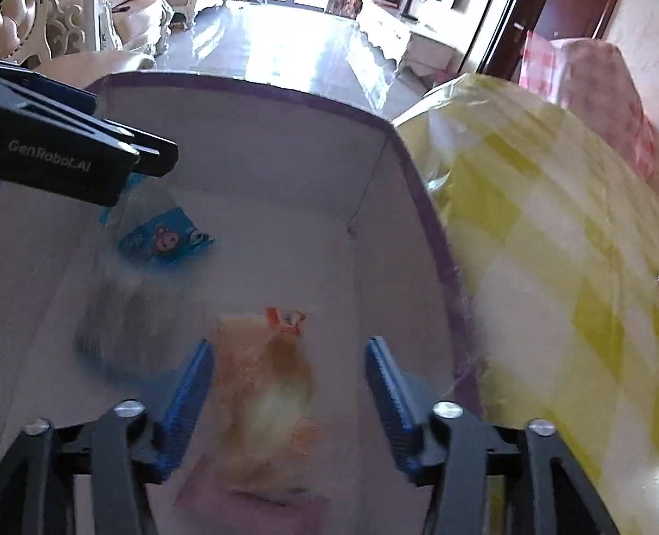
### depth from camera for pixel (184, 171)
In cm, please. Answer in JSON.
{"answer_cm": 27.1}

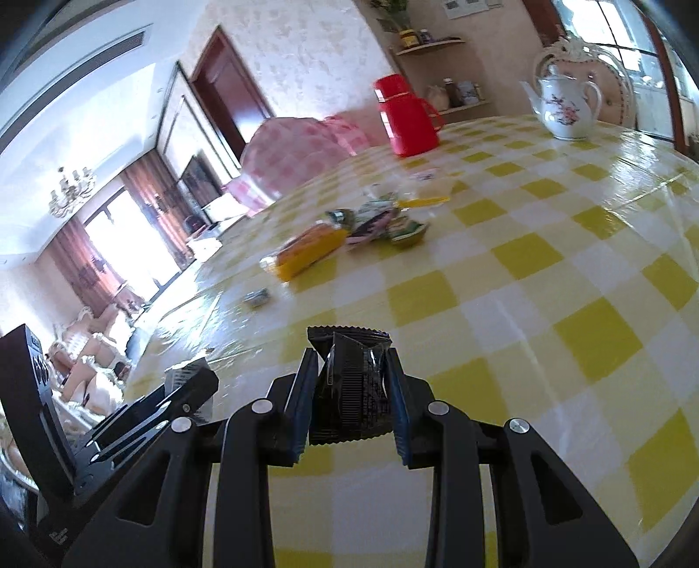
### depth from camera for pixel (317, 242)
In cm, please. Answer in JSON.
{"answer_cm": 36.7}

